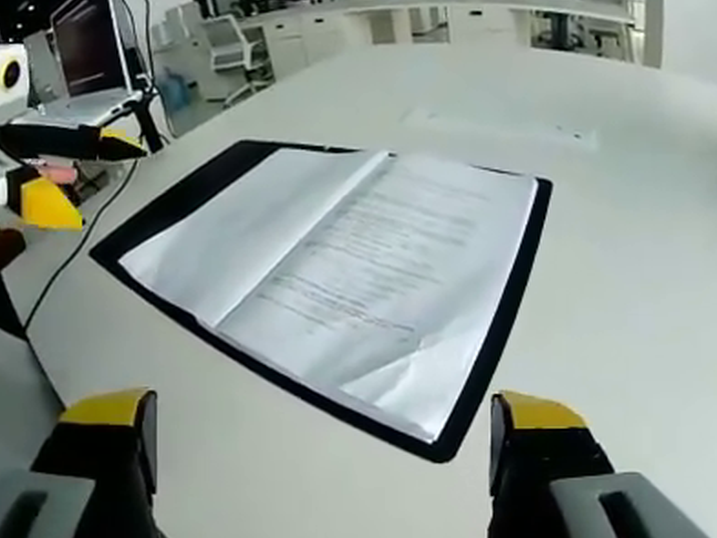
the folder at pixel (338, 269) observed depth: 31.7 cm.
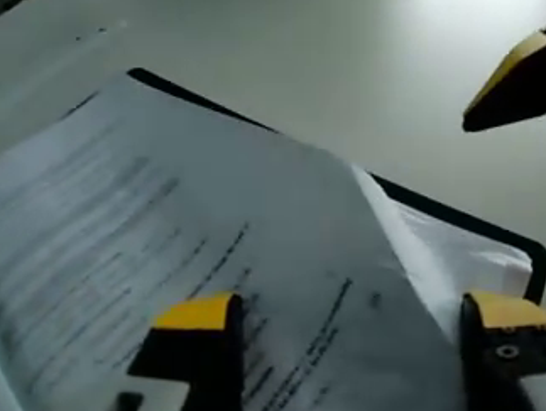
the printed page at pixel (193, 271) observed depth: 14.4 cm.
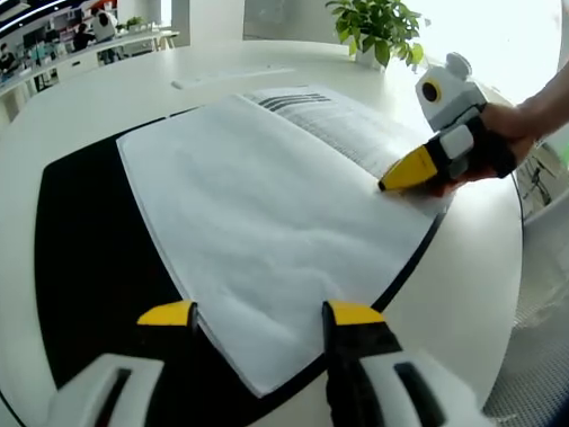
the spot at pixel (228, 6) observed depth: 193.7 cm.
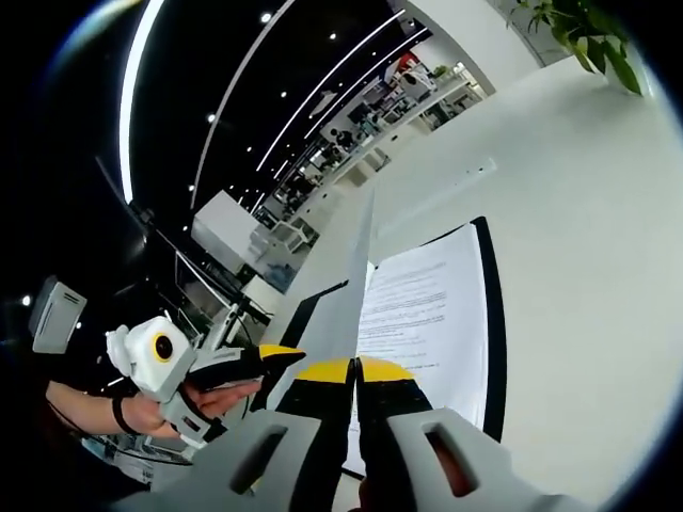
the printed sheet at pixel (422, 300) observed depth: 24.9 cm.
